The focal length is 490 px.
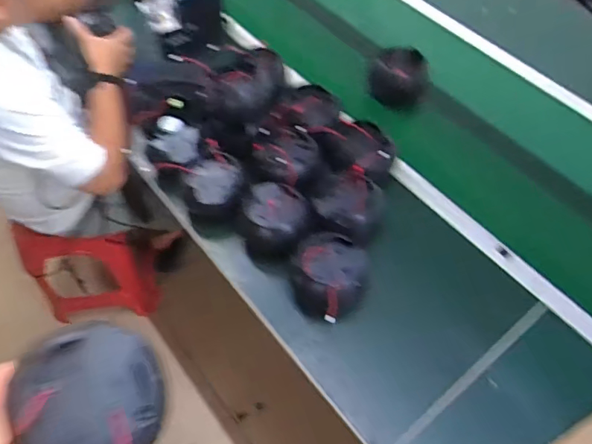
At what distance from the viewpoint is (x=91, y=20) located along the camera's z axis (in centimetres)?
106.1

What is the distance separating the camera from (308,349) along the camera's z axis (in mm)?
809

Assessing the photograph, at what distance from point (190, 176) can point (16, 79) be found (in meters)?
0.348

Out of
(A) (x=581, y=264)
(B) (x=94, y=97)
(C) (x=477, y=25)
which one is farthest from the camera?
(C) (x=477, y=25)

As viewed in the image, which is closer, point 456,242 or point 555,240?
point 456,242

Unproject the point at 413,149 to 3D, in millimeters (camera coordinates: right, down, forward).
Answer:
(346, -214, 1461)

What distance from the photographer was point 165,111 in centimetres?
100.1

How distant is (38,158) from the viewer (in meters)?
0.862

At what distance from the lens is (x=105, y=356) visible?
0.406 m

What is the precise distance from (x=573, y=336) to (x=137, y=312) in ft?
3.923

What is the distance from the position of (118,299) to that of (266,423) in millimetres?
590

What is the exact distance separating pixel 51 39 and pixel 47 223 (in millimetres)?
445

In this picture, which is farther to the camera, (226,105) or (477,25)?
(477,25)

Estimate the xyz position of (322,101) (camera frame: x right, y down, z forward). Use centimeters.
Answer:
(5.4, -24.4, 99.7)

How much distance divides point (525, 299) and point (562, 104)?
45.5cm

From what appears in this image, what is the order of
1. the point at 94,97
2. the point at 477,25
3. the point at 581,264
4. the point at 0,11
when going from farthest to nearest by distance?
the point at 477,25 > the point at 581,264 > the point at 94,97 > the point at 0,11

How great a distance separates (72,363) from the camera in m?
0.395

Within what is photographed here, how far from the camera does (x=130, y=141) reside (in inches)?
39.63

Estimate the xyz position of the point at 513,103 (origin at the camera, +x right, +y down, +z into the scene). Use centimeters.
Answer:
(53.8, -29.4, 123.7)

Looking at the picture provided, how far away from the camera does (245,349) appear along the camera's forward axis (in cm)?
146.1

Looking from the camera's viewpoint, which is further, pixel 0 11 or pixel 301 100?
pixel 301 100

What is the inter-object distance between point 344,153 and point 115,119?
18.48 inches

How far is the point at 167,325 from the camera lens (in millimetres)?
1563
